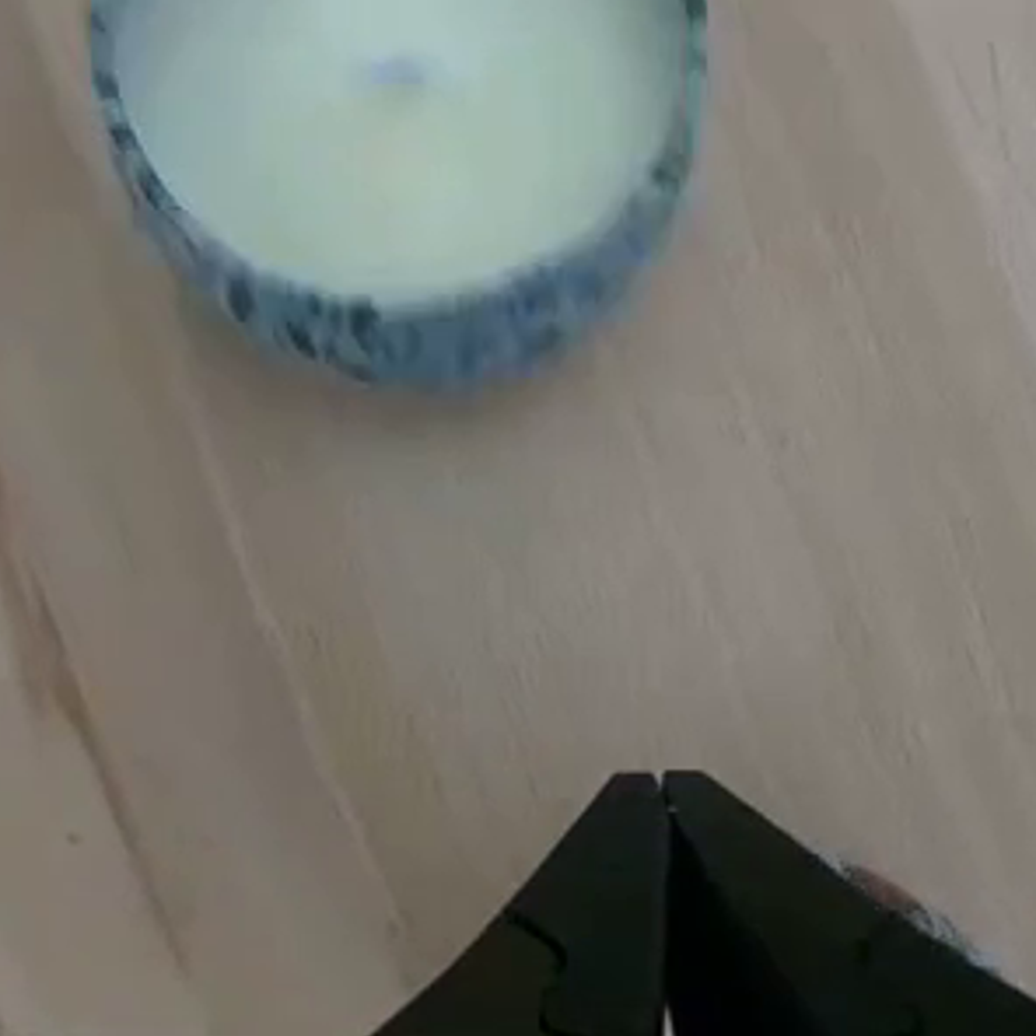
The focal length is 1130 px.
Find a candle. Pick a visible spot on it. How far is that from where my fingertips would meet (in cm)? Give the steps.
Where the fingertips would meet: pixel (654, 814), depth ≈ 10.9 cm
Candle: pixel (404, 148), depth ≈ 11.3 cm
Forward = object depth - fingertip depth = 11.3 - 10.9 = 0.4 cm
Right of the fingertips ≈ -2.5 cm
Down from the fingertips ≈ -6.6 cm
Total distance = √(forward² + right² + down²) = √(0.4² + (-2.5)² + (-6.6)²) = 7.1 cm
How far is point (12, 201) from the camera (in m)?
0.28
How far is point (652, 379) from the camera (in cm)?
14.5
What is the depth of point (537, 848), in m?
0.14
